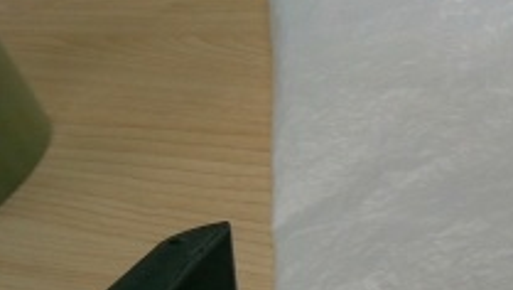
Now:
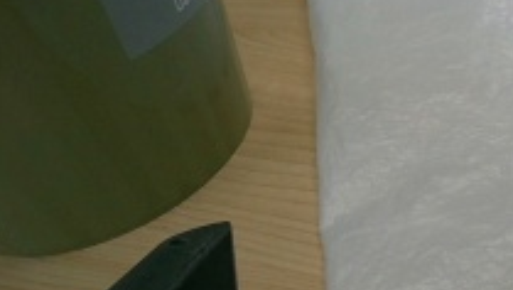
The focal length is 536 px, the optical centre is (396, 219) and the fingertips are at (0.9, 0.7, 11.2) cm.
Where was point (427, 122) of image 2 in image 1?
[381, 118]
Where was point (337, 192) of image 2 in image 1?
[289, 191]
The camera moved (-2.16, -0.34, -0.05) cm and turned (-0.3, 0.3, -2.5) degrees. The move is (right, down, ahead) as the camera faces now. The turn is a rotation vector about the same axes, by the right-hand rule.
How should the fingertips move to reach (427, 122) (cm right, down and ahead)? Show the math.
In image 1: (381, 118)
Lens distortion: small
With the camera's turn undone = (381, 118) rotated by (0.3, -0.3, 2.5) degrees = (383, 114)
Disparity in x = 383 − 427 = -44 px
Pixels from centre = 383 − 396 = -13 px
Depth = (focal length × move right − pixels from centre × move ahead) / disparity = (536 × (-2.16) − (-13) × (-0.05)) / (-44) = (-1157.76 − 0.65) / (-44) = -1158.41 / (-44) = 26.3 cm
Right of the camera = (x − centre x) × depth / focal length = (427 − 396) × 26.3 / 536 = 1.5 cm
Down from the camera = (y − centre y) × depth / focal length = (122 − 219) × 26.3 / 536 = -4.8 cm
From the fingertips = (right, down, depth) − fingertips = (1.5, -4.8, 26.3) − (0.9, 0.7, 11.2) = (0.6, -5.5, 15.1) cm
Between the fingers? no
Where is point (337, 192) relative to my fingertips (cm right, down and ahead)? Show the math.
In image 1: (289, 191)
Lens distortion: small
With the camera's turn undone = (289, 191) rotated by (0.3, -0.3, 2.5) degrees = (287, 183)
Disparity in x = 287 − 337 = -50 px
Pixels from centre = 287 − 396 = -109 px
Depth = (focal length × move right − pixels from centre × move ahead) / disparity = (536 × (-2.16) − (-109) × (-0.05)) / (-50) = (-1157.76 − 5.45) / (-50) = -1163.21 / (-50) = 23.3 cm
Right of the camera = (x − centre x) × depth / focal length = (337 − 396) × 23.3 / 536 = -2.6 cm
Down from the camera = (y − centre y) × depth / focal length = (192 − 219) × 23.3 / 536 = -1.2 cm
From the fingertips = (right, down, depth) − fingertips = (-2.6, -1.2, 23.3) − (0.9, 0.7, 11.2) = (-3.5, -1.9, 12.1) cm
Between the fingers? no
